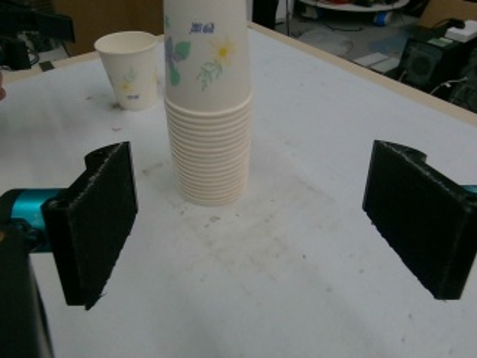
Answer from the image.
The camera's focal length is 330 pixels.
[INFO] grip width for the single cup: 6.0 cm
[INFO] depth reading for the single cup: 38.2 cm
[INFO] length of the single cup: 9.9 cm
